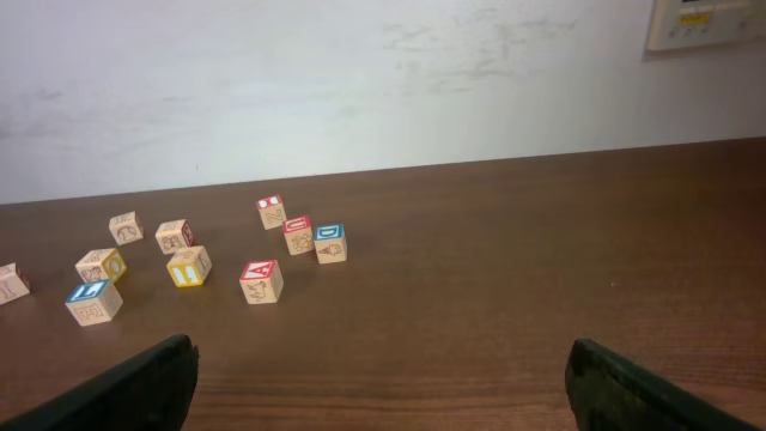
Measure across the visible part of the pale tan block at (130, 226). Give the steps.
Actual span ≈ 3.6 cm
Edge pixels: (112, 233), (140, 223)
Apparent span = sqrt((140 - 112)^2 + (233 - 223)^2) = 30 px
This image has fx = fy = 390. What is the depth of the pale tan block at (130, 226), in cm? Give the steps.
Distance = focal length * actual span / apparent span = 390 * 3.6 / 30 = 46.8 cm
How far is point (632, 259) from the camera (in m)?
0.377
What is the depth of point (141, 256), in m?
0.481
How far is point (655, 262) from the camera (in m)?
0.368
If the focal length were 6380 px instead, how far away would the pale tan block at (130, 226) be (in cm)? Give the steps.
Distance = focal length * actual span / apparent span = 6380 * 3.6 / 30 = 765.6 cm
